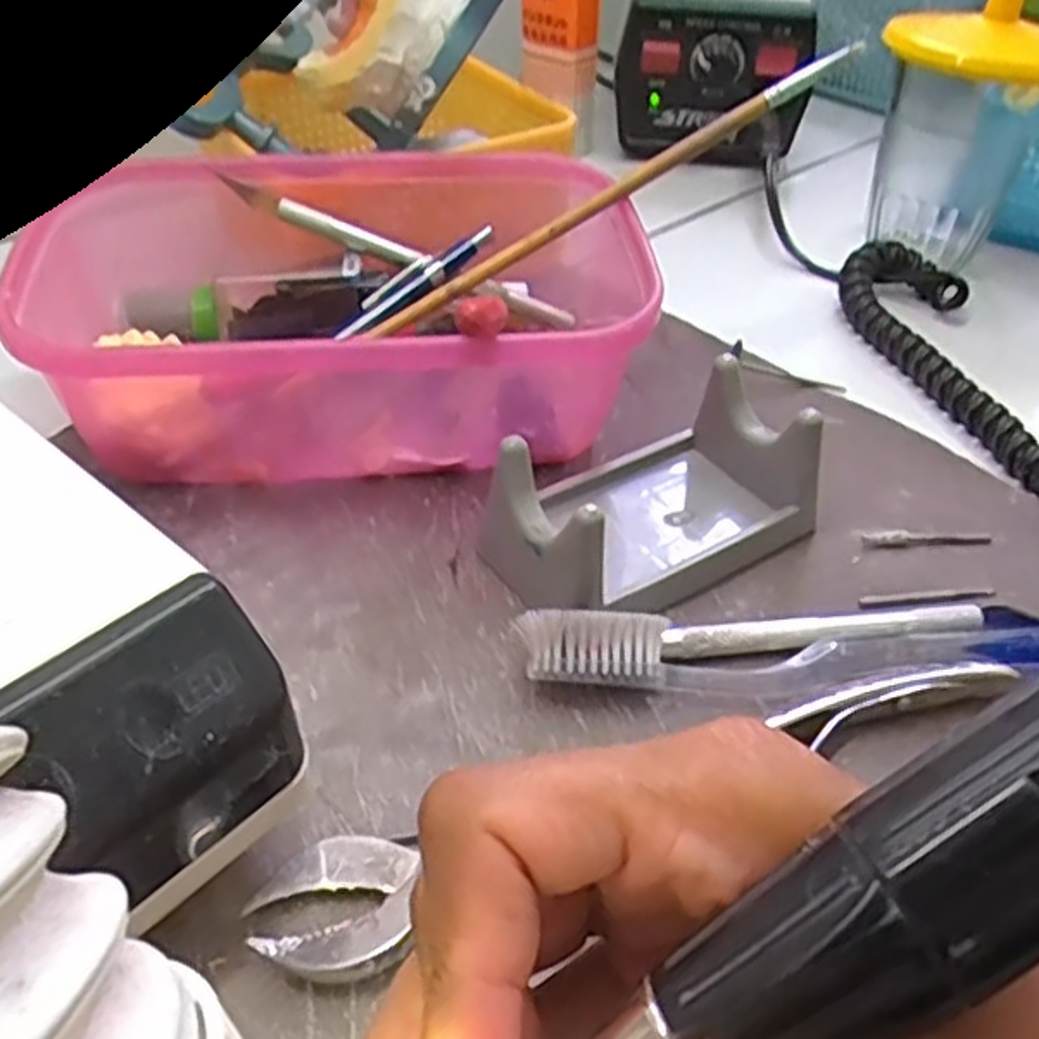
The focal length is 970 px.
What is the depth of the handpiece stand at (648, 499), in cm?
29.0
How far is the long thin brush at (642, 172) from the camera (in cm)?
32.6
